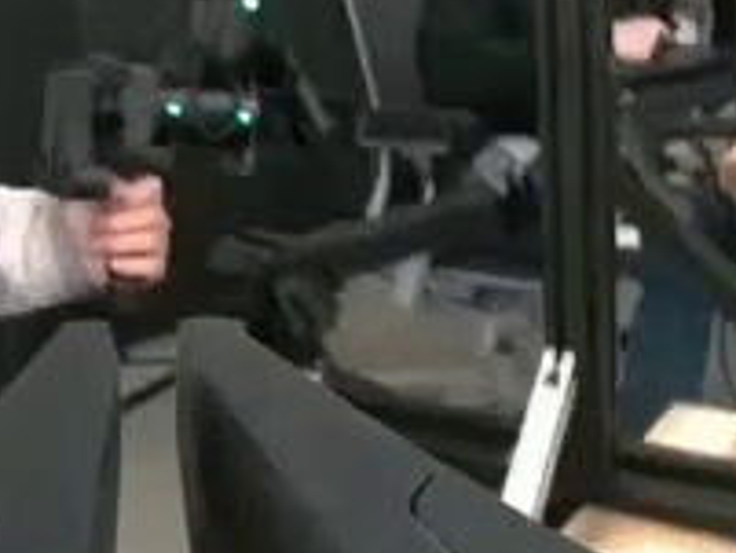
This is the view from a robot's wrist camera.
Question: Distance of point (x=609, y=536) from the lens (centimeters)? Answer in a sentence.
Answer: From the lens, point (x=609, y=536) is about 82.6 cm away.

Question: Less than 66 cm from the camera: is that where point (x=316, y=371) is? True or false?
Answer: false

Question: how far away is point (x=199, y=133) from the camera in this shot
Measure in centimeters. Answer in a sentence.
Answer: Looking through the camera, point (x=199, y=133) is about 84.2 cm away.

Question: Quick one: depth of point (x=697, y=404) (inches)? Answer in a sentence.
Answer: The camera sees point (x=697, y=404) at a depth of 39.6 in.

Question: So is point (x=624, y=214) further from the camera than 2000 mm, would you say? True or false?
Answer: false

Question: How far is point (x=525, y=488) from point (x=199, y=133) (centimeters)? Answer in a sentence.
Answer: The 3D distance between point (x=525, y=488) and point (x=199, y=133) comes to 31.6 cm.

